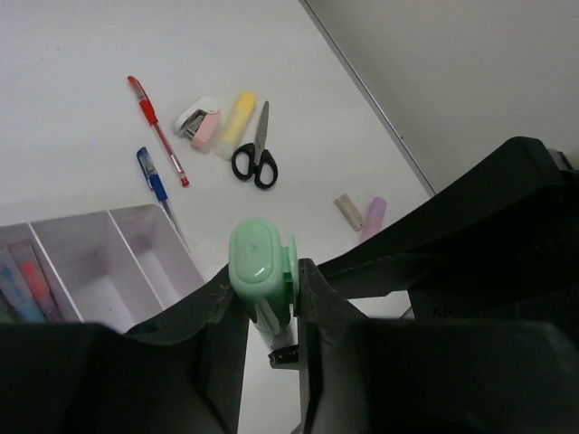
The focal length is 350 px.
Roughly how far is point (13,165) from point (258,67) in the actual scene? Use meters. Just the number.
0.363

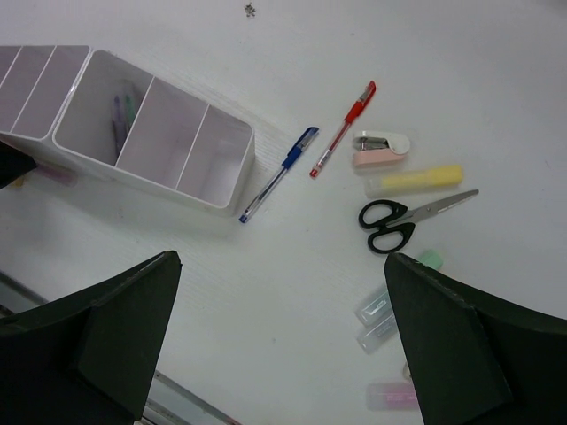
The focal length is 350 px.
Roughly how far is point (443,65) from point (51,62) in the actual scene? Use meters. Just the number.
0.453

